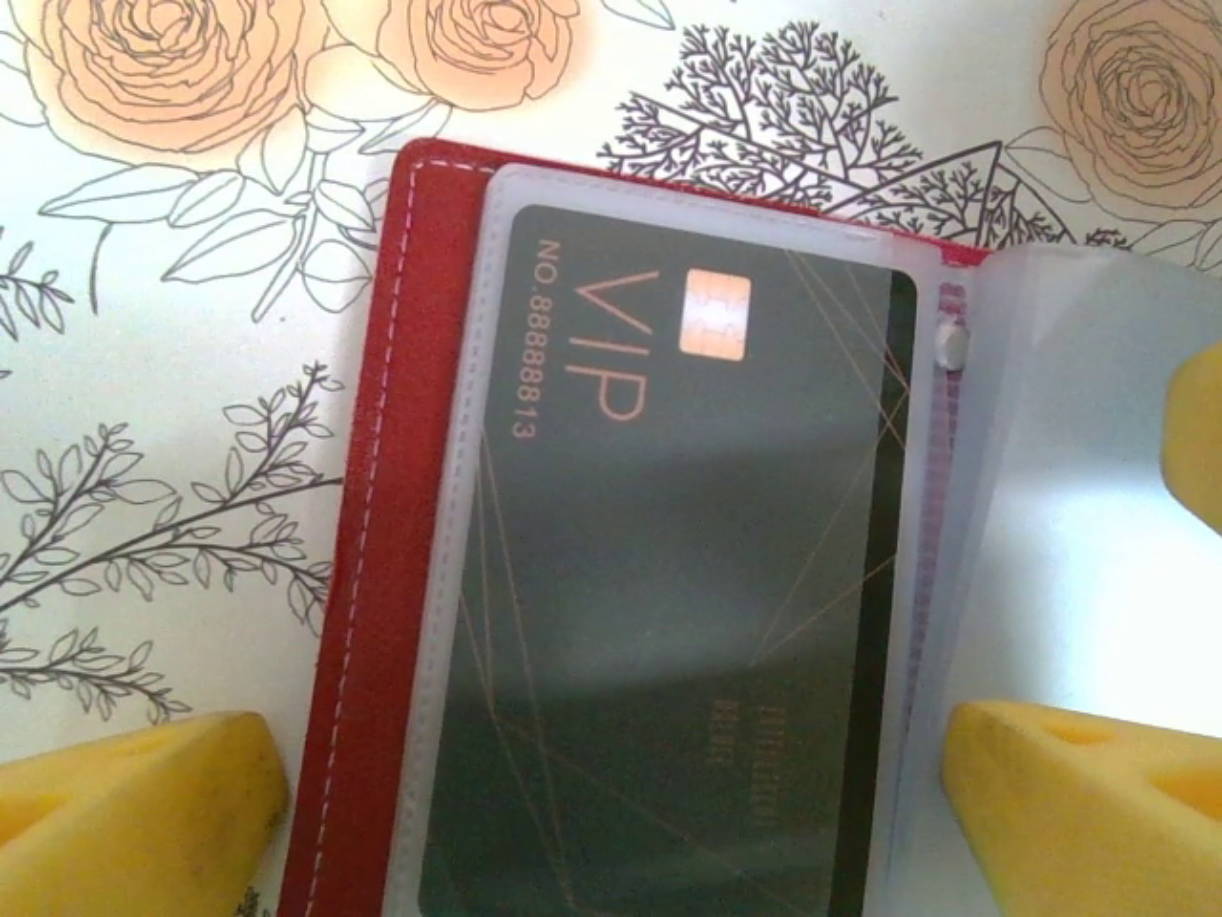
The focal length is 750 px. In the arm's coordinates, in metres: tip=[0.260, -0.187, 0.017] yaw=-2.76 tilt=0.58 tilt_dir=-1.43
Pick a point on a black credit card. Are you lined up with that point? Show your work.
Black credit card: at (669, 667)
Spot straight below the gripper: (631, 732)
Error right in the image ≈ 0.004 m
Error up in the image ≈ 0.008 m
Image right, in the arm's axes = (cos(yaw), sin(yaw)) = (cos(-2.76), sin(-2.76)) = (-0.928, -0.372)
Image up, in the arm's axes = (-sin(yaw), cos(yaw)) = (0.372, -0.928)
Move = error right × image right + error up × image up = 0.004 × (-0.928, -0.372) + 0.008 × (0.372, -0.928) = (-0.001, -0.009) m
Goal = tip + move = (0.260, -0.187) + (-0.001, -0.009) = (0.259, -0.196) m
Length of the move = √((-0.001)² + (-0.009)²) = 0.009 m
Lined up (within 0.02 m)? 0.009 < 0.02, so yes
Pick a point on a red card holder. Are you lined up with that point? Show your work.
Red card holder: at (340, 839)
Spot straight below the gripper: (631, 732)
Error right in the image ≈ -0.035 m
Error up in the image ≈ -0.012 m
Image right, in the arm's axes = (cos(yaw), sin(yaw)) = (cos(-2.76), sin(-2.76)) = (-0.928, -0.372)
Image up, in the arm's axes = (-sin(yaw), cos(yaw)) = (0.372, -0.928)
Move = error right × image right + error up × image up = -0.035 × (-0.928, -0.372) + (-0.012) × (0.372, -0.928) = (0.028, 0.024) m
Goal = tip + move = (0.260, -0.187) + (0.028, 0.024) = (0.288, -0.163) m
Length of the move = √(0.028² + 0.024²) = 0.037 m
Lined up (within 0.02 m)? 0.037 ≥ 0.02, so no
